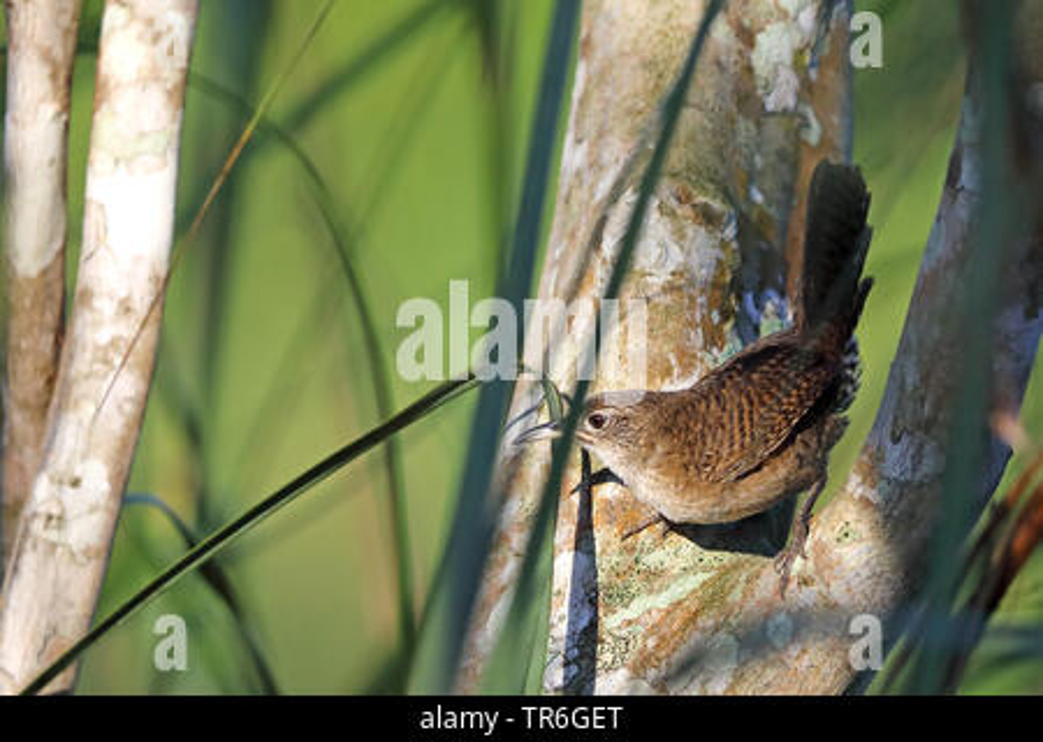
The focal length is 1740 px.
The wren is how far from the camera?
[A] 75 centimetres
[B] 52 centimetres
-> [B]
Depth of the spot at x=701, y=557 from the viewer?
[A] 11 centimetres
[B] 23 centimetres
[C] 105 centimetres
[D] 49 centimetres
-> [D]
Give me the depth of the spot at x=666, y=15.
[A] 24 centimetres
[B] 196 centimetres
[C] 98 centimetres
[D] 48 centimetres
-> [D]
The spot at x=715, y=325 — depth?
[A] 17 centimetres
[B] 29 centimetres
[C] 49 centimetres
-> [C]
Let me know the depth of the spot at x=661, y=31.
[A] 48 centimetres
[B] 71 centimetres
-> [A]
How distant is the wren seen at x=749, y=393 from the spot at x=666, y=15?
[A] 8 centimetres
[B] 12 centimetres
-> [B]
